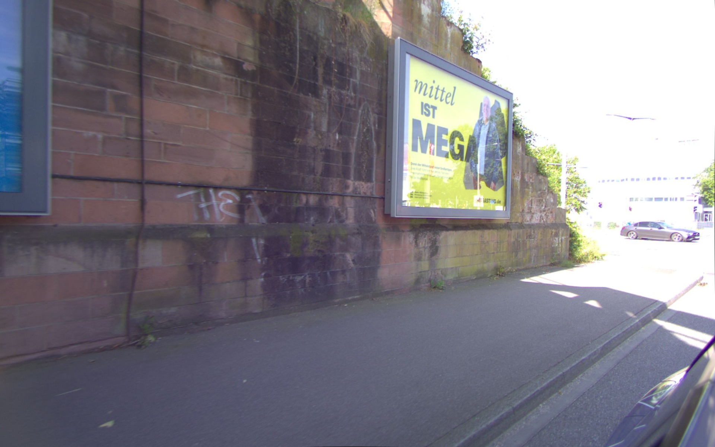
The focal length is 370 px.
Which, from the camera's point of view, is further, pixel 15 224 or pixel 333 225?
pixel 333 225

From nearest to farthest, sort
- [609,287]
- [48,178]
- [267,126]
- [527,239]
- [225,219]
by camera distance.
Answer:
[48,178], [225,219], [267,126], [609,287], [527,239]

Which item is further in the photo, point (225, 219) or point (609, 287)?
point (609, 287)

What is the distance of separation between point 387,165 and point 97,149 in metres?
4.00

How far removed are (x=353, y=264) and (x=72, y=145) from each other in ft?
12.3

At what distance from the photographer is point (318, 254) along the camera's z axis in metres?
5.31

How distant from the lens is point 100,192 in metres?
3.67

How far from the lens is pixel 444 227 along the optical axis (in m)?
7.31

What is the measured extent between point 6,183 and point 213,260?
1.92 metres

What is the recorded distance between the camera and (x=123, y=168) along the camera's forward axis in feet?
12.5

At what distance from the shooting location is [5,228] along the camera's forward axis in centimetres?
322

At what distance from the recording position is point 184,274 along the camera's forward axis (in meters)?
4.11

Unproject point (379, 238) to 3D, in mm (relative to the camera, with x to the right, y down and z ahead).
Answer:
(441, 312, 6096)

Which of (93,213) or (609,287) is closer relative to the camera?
(93,213)

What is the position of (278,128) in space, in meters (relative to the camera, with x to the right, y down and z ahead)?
(-0.99, -1.16, 4.92)

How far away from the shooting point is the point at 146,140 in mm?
3892

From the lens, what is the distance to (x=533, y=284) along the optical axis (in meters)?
7.62

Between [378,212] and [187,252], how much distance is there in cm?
314

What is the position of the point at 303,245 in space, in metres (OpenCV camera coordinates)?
(-0.69, 0.35, 5.15)

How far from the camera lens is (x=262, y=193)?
482 centimetres

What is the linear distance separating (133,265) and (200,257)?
2.22ft

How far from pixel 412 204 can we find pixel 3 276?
17.0ft

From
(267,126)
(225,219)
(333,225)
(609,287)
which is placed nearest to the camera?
(225,219)
